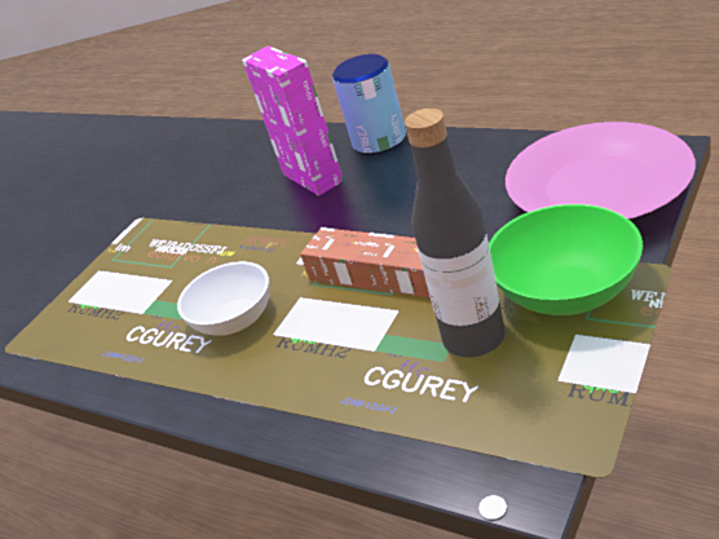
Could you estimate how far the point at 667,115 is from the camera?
217.0 centimetres

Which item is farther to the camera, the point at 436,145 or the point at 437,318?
the point at 437,318

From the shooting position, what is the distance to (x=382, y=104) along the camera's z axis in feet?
3.45

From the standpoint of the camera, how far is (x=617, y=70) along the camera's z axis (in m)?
2.43

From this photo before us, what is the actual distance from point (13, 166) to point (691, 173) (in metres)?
1.03

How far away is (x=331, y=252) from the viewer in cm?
87.5

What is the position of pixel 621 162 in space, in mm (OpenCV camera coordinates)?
(295, -121, 933)

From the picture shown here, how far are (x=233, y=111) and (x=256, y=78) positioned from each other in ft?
6.27

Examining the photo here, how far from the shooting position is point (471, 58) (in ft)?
8.96

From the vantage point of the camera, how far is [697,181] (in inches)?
35.36

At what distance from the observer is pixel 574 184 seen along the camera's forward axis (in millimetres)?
922

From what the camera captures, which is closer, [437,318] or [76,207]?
[437,318]

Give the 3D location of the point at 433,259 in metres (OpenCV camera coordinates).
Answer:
(0.062, -0.009, 0.695)

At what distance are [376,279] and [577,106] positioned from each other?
1.65 metres

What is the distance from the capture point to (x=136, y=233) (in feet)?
3.56

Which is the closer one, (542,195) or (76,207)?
(542,195)

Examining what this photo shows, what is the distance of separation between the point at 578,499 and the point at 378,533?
0.83 meters
